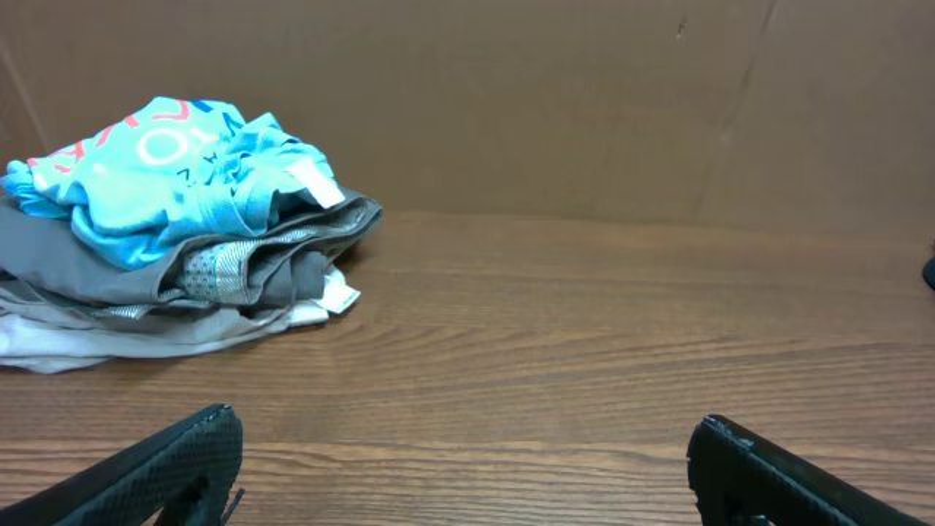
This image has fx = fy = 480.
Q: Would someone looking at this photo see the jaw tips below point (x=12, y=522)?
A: No.
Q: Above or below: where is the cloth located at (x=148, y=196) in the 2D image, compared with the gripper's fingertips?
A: The cloth located at (x=148, y=196) appears above the gripper's fingertips in the 2D image.
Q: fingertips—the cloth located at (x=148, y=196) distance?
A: Distance is 13.1 inches.
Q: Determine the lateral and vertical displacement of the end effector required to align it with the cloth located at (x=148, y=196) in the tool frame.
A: Shift 8.8 inches to the left and 1.2 inches down.
